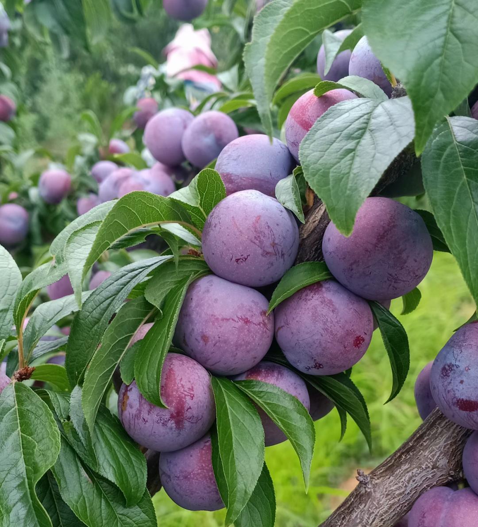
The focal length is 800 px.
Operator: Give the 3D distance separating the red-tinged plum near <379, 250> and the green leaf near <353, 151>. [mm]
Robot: Around 73 millimeters
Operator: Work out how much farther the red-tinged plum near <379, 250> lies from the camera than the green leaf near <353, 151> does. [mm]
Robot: Around 56 millimeters
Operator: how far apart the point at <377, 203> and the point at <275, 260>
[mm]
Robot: Around 60 millimeters
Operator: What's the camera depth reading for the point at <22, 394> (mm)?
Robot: Around 412 millimeters
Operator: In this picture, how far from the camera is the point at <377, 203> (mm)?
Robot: Around 411 millimeters
